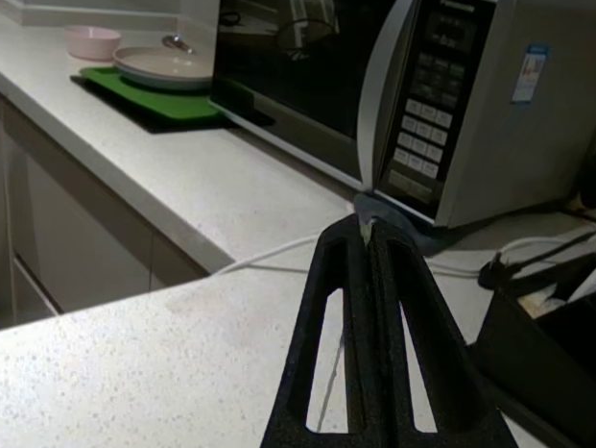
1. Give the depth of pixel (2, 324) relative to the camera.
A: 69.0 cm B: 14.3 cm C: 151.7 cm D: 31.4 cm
C
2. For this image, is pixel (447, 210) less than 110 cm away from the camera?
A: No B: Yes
B
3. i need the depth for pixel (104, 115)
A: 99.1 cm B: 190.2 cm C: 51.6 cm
A
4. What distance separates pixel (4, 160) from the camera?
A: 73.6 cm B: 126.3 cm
B
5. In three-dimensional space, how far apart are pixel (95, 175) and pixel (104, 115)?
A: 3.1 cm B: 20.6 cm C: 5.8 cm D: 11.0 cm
D
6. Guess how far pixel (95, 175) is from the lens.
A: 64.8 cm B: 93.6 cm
B
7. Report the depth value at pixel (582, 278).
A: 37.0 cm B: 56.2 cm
B
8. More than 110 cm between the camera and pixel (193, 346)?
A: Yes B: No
B
